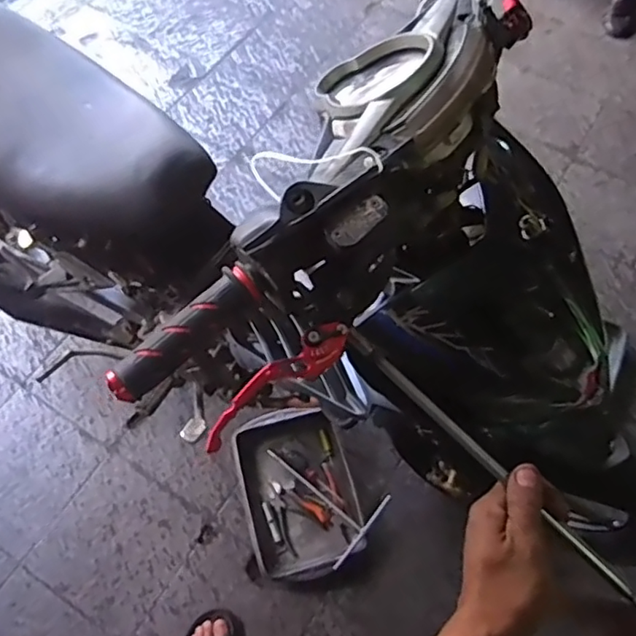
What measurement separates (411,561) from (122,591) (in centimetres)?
62.7

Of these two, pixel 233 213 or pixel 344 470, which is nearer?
pixel 344 470

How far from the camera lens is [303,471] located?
4.411ft

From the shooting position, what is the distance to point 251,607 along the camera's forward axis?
1.23 meters

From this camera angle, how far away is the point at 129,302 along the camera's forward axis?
3.794 ft

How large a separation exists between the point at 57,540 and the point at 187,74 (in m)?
1.46

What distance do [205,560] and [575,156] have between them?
154.6cm

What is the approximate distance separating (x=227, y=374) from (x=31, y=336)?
0.69 m

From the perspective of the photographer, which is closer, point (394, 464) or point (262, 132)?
point (394, 464)

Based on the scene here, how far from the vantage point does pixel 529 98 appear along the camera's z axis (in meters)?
1.84

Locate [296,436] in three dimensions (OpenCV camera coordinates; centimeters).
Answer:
(-5.1, 28.0, 138.2)

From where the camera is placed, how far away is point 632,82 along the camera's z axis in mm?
1937

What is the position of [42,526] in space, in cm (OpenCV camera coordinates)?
(-60.8, 46.0, 129.8)

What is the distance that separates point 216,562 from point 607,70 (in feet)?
6.40

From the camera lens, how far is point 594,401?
0.71 meters

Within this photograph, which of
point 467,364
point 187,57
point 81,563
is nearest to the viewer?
point 467,364

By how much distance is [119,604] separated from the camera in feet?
4.05

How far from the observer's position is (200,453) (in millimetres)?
1368

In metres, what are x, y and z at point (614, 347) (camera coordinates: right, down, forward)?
(0.756, 0.075, 1.484)

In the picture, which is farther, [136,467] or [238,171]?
[238,171]

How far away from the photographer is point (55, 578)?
1.26 meters

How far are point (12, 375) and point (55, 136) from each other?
83.2 centimetres

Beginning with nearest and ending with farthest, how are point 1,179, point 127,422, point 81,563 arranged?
point 1,179 → point 81,563 → point 127,422
